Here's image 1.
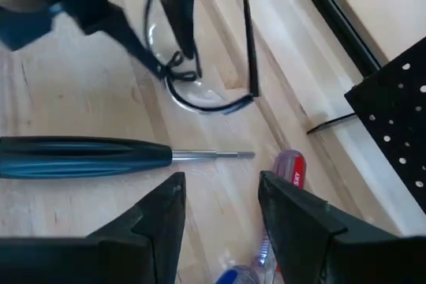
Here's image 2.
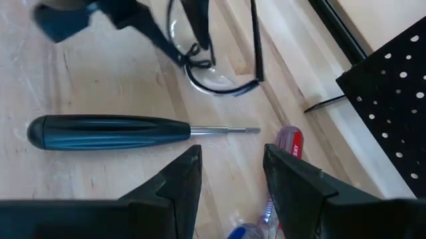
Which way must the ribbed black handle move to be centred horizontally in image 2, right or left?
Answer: right
